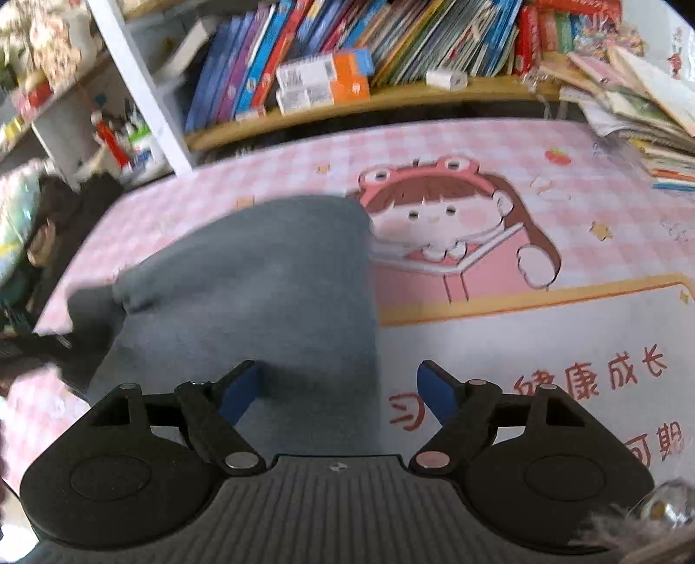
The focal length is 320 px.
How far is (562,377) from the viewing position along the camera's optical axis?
172mm

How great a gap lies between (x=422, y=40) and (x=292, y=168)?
0.997ft

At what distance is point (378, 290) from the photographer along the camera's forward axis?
0.26m

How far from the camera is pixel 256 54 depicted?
0.42 metres

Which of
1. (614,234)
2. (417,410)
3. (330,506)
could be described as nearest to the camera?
(330,506)

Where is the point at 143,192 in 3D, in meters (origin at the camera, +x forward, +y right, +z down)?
(0.533, -0.379, -0.190)

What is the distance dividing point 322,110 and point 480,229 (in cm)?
32.3

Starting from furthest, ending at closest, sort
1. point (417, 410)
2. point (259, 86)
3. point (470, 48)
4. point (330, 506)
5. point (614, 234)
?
point (259, 86) > point (470, 48) > point (614, 234) > point (417, 410) > point (330, 506)

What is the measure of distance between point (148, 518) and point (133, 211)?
0.60 m

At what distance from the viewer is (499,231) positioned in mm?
264

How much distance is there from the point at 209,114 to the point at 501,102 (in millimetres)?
517

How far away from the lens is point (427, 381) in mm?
116

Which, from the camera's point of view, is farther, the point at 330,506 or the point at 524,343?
the point at 524,343

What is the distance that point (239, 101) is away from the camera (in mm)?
494

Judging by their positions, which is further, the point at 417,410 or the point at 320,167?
the point at 320,167

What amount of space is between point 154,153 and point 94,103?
0.44m

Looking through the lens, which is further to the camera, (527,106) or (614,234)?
(527,106)

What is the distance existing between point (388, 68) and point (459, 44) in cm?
13.0

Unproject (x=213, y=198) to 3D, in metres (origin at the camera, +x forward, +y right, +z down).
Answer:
(0.423, -0.175, -0.129)

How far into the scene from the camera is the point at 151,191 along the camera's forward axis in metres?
0.52

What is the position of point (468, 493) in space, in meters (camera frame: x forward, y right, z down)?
(0.046, 0.023, 0.036)

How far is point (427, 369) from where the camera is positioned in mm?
117

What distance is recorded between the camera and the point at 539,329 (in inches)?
7.81
